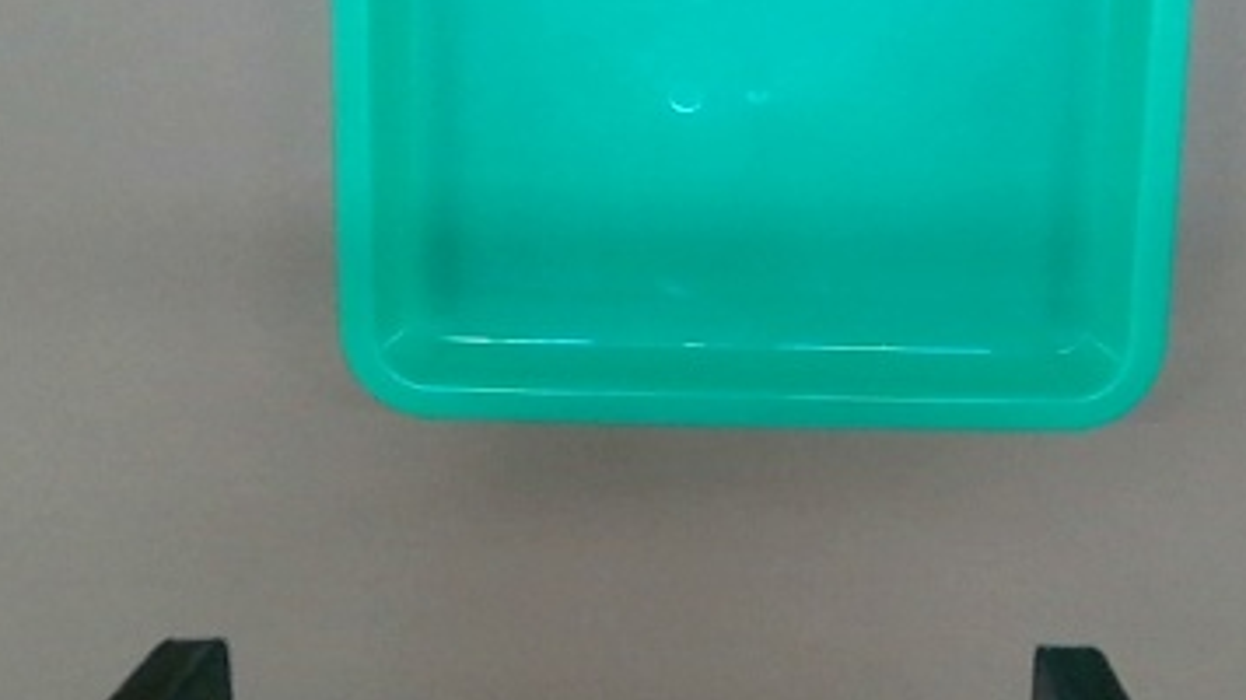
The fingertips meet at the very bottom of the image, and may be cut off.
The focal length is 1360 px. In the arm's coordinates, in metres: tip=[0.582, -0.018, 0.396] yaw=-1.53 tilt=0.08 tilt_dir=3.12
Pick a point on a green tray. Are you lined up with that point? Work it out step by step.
Green tray: at (761, 138)
Spot straight below the gripper: (701, 152)
Error right in the image ~ 0.024 m
Error up in the image ~ 0.005 m
Image right, in the arm's axes = (cos(yaw), sin(yaw)) = (cos(-1.53), sin(-1.53)) = (0.041, -0.999)
Image up, in the arm's axes = (-sin(yaw), cos(yaw)) = (0.999, 0.041)
Move = error right * image right + error up * image up = 0.024 * (0.041, -0.999) + 0.005 * (0.999, 0.041) = (0.006, -0.024) m
Goal = tip + move = (0.582, -0.018) + (0.006, -0.024) = (0.588, -0.042) m
Distance to move = sqrt(0.006**2 + (-0.024)**2) = 0.025 m
Lined up (within 0.02 m)? 0.025 >= 0.02, so no
